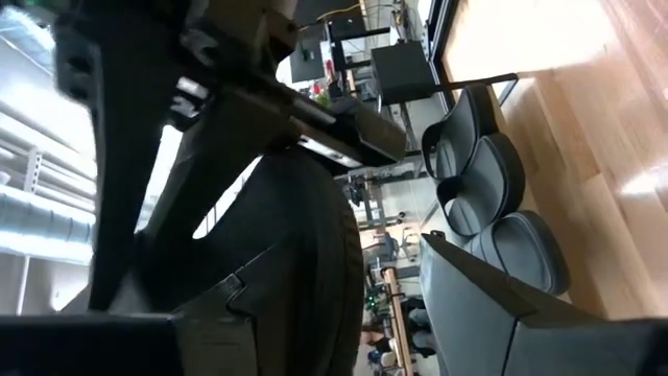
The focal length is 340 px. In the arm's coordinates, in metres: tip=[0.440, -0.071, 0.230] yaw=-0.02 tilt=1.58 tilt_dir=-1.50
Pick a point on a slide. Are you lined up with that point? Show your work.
Slide: pixel (491, 183)
Spot straight below the gripper: right of the image
Gap right in the image ≈ 0.127 m (measured parallel to the ground, though from here the point appears left of the landing spot)
Gap up in the image ≈ -0.282 m
Image right, in the arm's axes = (cos(yaw), sin(yaw)) = (cos(-0.02), sin(-0.02)) = (1.000, -0.020)
Image up, in the arm's axes = (-sin(yaw), cos(yaw)) = (0.020, 1.000)
Move = gap right · image right + gap up · image up = 0.127 · (1.000, -0.020) + (-0.282) · (0.020, 1.000) = (0.121, -0.285) m
Goal = tip + move = (0.440, -0.071) + (0.121, -0.285) = (0.561, -0.356) m
Length of the move = √(0.121² + (-0.285)²) = 0.310 m
Lined up (within 0.02 m)? 0.310 ≥ 0.02, so no
